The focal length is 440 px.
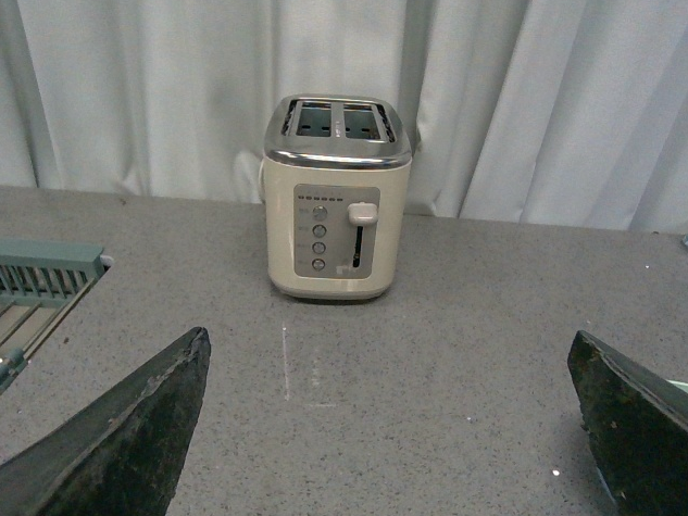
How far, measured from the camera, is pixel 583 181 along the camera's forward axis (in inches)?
26.68

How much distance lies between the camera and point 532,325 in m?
0.50

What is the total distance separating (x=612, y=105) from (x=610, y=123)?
25 millimetres

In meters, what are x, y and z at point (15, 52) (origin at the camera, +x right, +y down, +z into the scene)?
(-0.474, -0.296, 0.627)

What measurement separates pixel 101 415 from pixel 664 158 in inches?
32.44

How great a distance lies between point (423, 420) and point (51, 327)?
39.7 cm

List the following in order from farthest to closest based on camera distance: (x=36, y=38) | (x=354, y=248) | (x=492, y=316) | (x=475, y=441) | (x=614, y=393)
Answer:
(x=36, y=38), (x=492, y=316), (x=354, y=248), (x=475, y=441), (x=614, y=393)

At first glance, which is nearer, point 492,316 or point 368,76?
point 492,316

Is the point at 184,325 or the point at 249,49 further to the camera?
the point at 249,49

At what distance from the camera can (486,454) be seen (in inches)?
13.95

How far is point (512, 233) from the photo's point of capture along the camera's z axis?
0.70 metres

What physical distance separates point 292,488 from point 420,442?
0.364ft

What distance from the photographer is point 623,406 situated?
0.08m

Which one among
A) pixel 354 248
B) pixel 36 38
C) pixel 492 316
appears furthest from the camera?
pixel 36 38

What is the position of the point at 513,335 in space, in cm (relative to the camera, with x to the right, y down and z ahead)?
(19.1, 8.7, 48.5)

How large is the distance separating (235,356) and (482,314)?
0.940ft

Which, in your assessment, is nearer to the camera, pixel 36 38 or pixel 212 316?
pixel 212 316

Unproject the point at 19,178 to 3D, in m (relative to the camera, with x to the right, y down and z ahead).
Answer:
(-0.549, -0.134, 0.729)

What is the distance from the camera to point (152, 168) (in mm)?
704

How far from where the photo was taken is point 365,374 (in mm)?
425

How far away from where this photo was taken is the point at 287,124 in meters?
0.49

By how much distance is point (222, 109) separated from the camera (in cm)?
65.1
